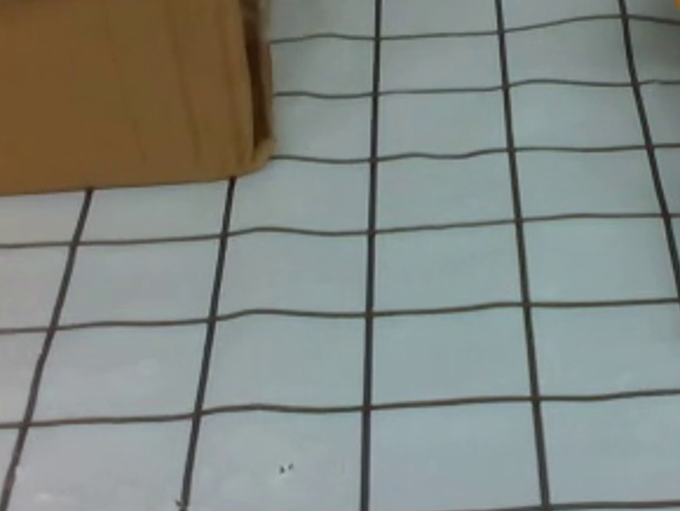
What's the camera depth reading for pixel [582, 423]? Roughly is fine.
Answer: 16 inches
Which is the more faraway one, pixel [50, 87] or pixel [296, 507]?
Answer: pixel [50, 87]
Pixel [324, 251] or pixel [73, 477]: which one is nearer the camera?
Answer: pixel [73, 477]
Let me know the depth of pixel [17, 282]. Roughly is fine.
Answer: 18 inches
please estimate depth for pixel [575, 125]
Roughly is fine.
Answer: 20 inches
